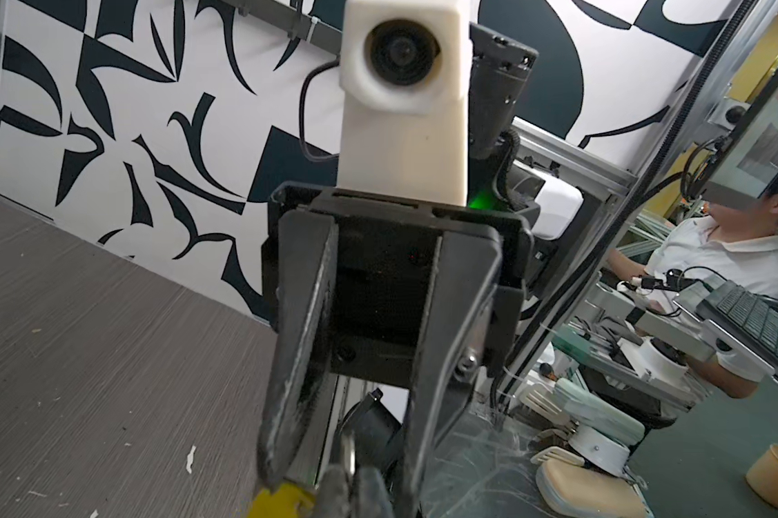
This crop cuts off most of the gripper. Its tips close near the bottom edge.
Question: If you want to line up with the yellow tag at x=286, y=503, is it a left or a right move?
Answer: The yellow tag at x=286, y=503? left.

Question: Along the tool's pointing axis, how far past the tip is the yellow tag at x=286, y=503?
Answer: Around 1 cm forward.

